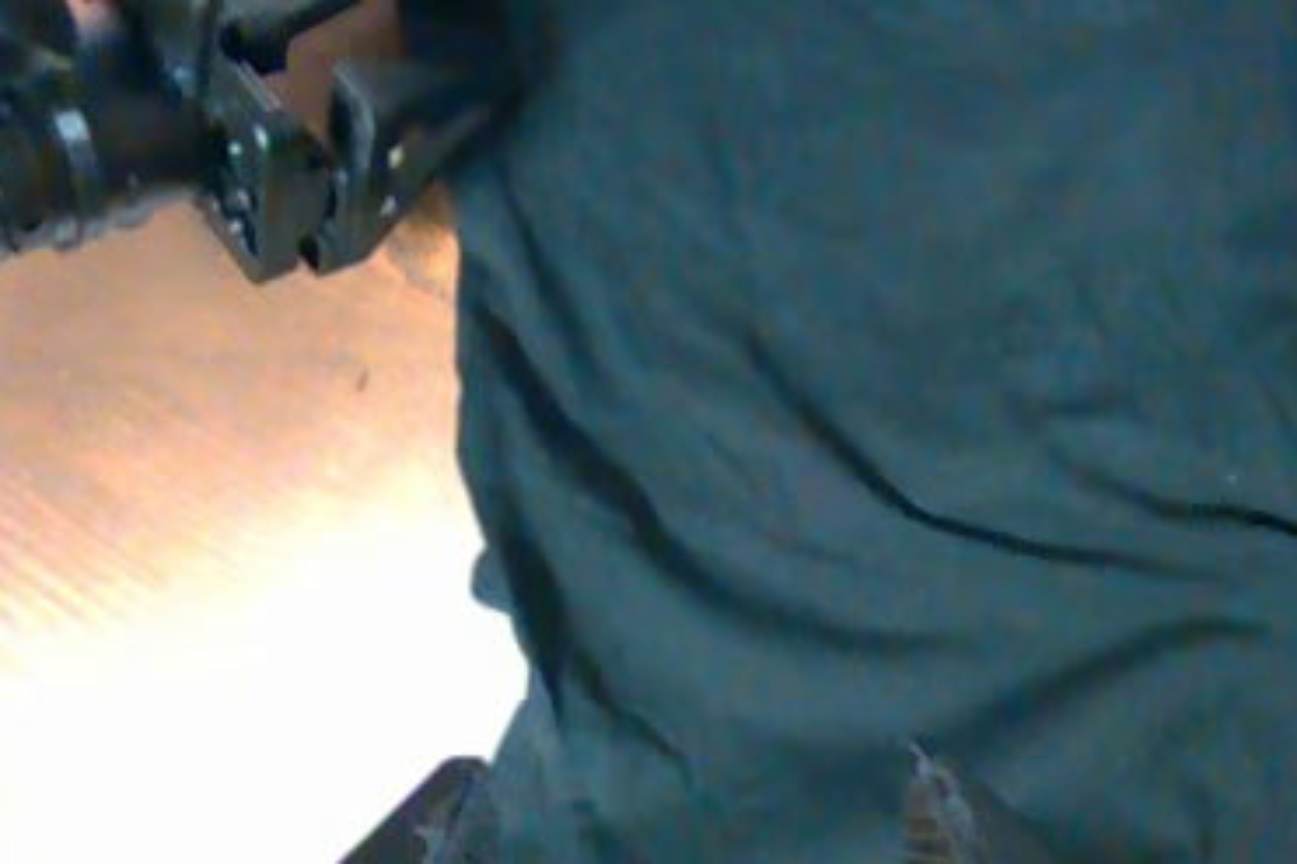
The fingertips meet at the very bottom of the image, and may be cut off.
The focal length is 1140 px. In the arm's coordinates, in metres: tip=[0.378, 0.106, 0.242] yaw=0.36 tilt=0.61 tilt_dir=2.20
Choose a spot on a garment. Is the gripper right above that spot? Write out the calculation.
Garment: pixel (1036, 445)
Spot straight below the gripper: (855, 673)
Error right in the picture ≈ 0.054 m
Error up in the picture ≈ 0.067 m
Picture right, in the arm's axes = (cos(yaw), sin(yaw)) = (cos(0.36), sin(0.36)) = (0.936, 0.352)
Picture up, in the arm's axes = (-sin(yaw), cos(yaw)) = (-0.352, 0.936)
Move = error right * picture right + error up * picture up = 0.054 * (0.936, 0.352) + 0.067 * (-0.352, 0.936) = (0.027, 0.082) m
Target = tip + move = (0.378, 0.106) + (0.027, 0.082) = (0.405, 0.188) m
Length of the move = sqrt(0.027^2 + 0.082^2) = 0.086 m
Lined up (within 0.02 m)? 0.086 >= 0.02, so no
